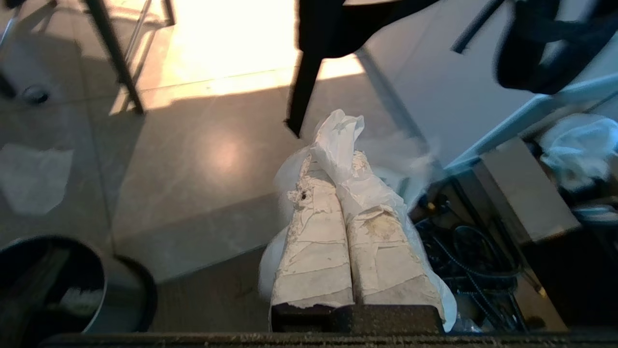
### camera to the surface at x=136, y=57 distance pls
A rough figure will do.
The photo places the surface at x=136, y=57 at a depth of 46 in.

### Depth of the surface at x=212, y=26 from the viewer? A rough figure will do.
The camera is separated from the surface at x=212, y=26 by 53 in.

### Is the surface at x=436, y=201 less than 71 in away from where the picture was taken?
yes

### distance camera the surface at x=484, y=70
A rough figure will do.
In camera coordinates, the surface at x=484, y=70 has a depth of 35 in.

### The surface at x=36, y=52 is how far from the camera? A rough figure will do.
As far as I can tell, the surface at x=36, y=52 is 43 in from the camera.

